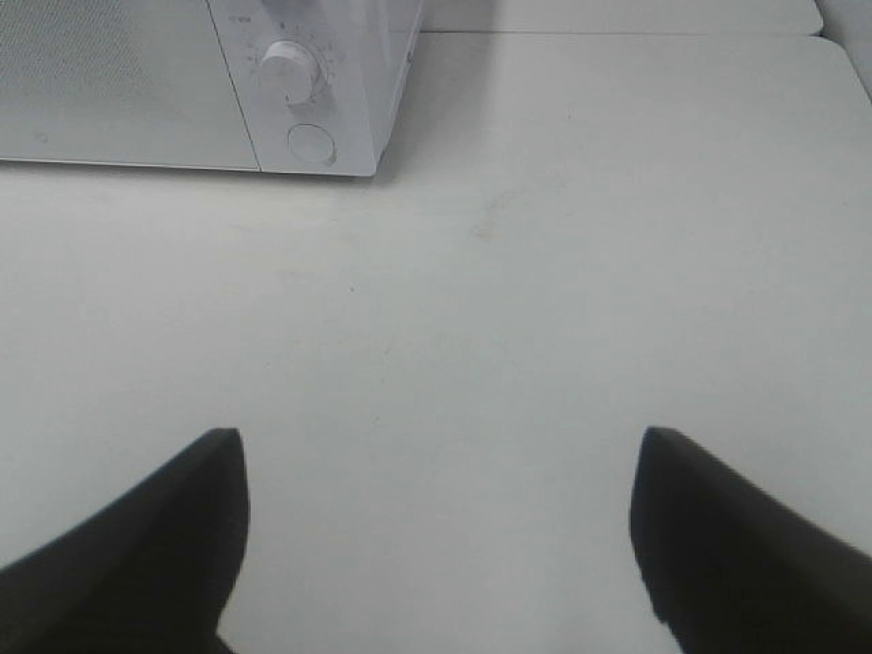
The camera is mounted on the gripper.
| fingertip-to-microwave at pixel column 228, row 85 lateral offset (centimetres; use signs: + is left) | 14 |
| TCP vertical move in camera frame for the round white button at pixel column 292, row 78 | up |
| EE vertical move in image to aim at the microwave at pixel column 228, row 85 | up |
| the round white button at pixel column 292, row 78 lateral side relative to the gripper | left |
